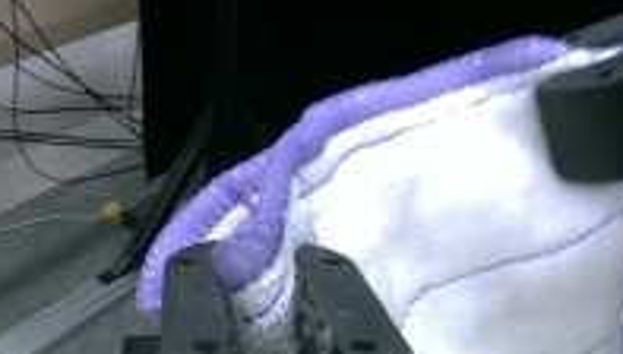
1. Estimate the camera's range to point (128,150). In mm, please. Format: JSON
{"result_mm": 1816}
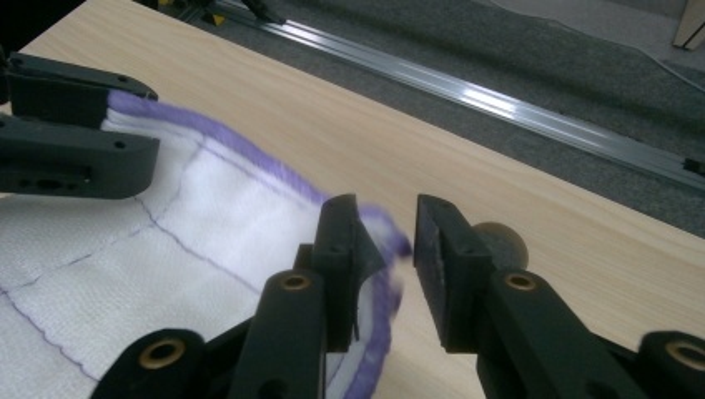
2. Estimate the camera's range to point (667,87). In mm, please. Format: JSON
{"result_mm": 1061}
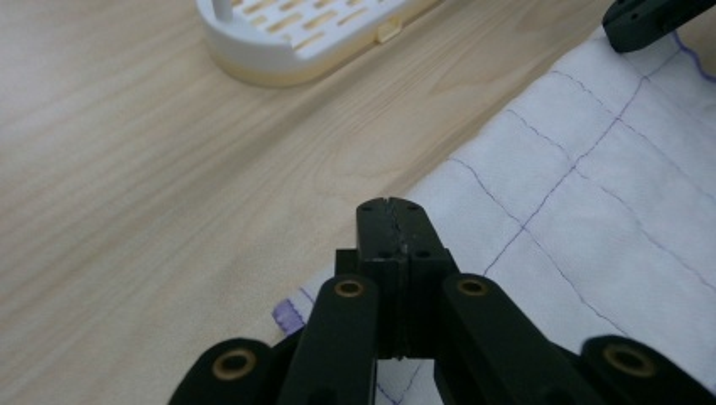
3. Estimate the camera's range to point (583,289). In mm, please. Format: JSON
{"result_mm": 135}
